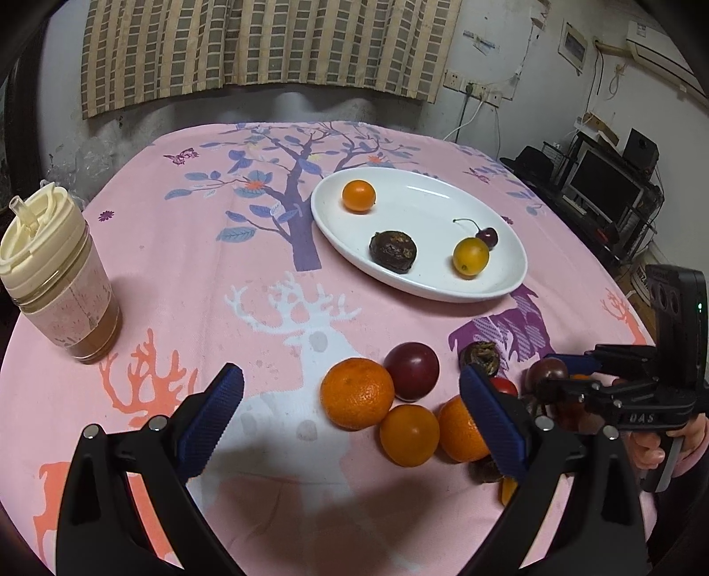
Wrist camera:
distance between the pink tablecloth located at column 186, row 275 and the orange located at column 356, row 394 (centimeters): 17.8
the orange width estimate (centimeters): 4.3
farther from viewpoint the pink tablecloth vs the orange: pink tablecloth
